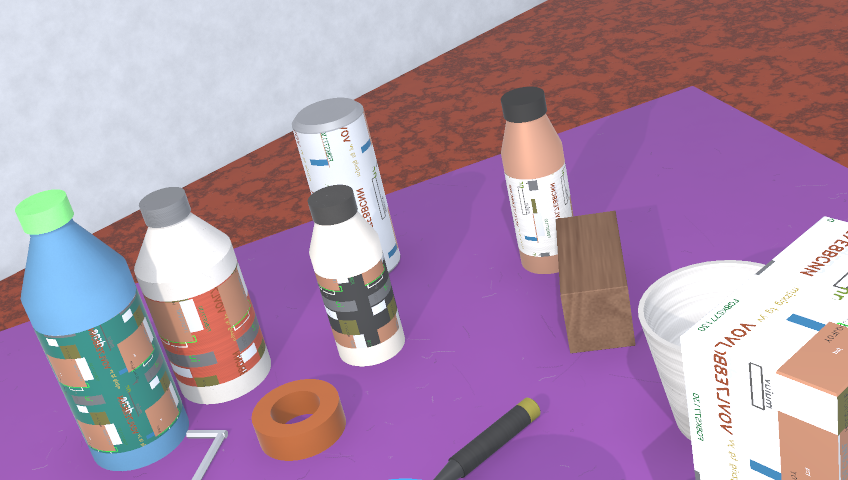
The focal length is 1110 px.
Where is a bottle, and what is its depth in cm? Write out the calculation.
Pixel: (98, 338)
Edges: (34, 194), (155, 461)
Size in pixels = sqrt((155 - 34)^2 + (461 - 194)^2) = 293 px
Actual size ≈ 18.5 cm
Depth = focal length * actual size / size in pixels = 1110 * 18.5 / 293 = 70.1 cm
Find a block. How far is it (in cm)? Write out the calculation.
Pixel: (593, 283)
Edges: (560, 287), (625, 277)
Size in pixels = sqrt((625 - 560)^2 + (287 - 277)^2) = 66 px
Actual size ≈ 4.1 cm
Depth = focal length * actual size / size in pixels = 1110 * 4.1 / 66 = 69.0 cm
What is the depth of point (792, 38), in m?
3.17
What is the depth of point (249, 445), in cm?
70.0
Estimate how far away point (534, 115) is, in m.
0.75
